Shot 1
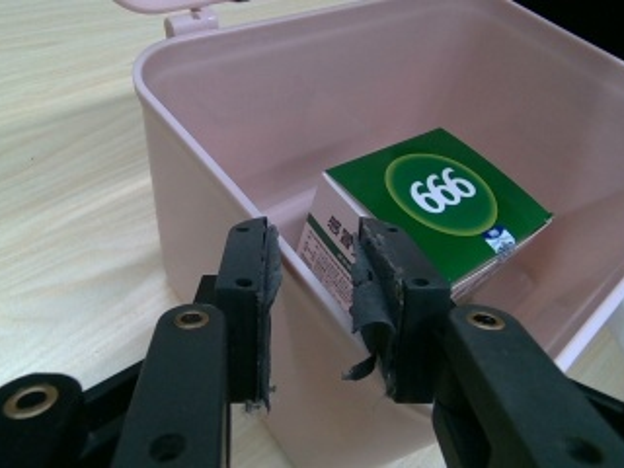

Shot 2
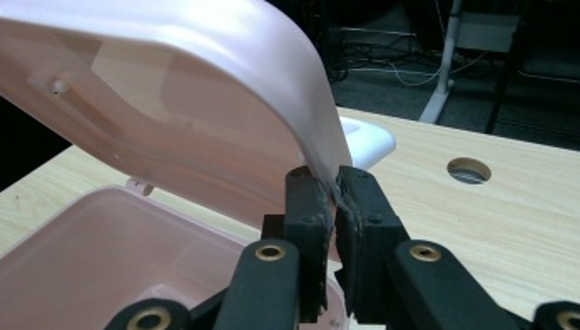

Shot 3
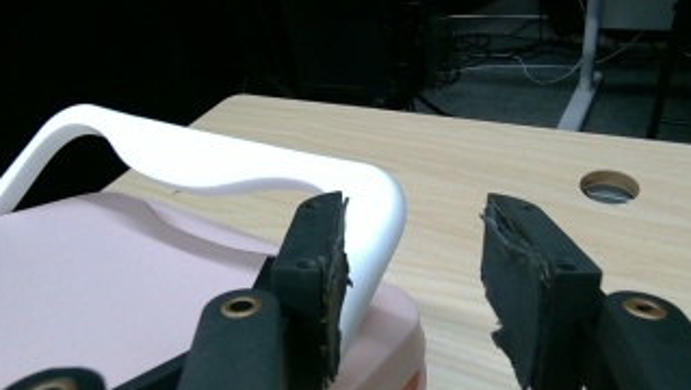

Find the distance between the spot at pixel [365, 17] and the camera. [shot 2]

84 in

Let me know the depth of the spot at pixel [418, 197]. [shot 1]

8 in

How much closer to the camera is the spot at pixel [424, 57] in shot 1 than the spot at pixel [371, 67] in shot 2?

68 in

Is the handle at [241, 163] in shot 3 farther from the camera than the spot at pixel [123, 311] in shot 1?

no

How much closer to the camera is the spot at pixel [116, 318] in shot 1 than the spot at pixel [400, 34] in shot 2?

75 in

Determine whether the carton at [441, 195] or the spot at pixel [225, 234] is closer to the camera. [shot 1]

the spot at pixel [225, 234]

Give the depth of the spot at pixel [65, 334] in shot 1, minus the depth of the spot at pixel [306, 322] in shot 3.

5 in

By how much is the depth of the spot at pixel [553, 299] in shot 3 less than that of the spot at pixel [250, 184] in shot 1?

7 in

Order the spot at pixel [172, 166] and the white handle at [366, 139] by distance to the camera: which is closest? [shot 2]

the white handle at [366, 139]

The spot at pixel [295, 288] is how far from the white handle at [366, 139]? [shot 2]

5 in

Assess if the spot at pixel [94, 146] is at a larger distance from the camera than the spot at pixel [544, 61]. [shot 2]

no

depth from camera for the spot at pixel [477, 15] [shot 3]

84 in

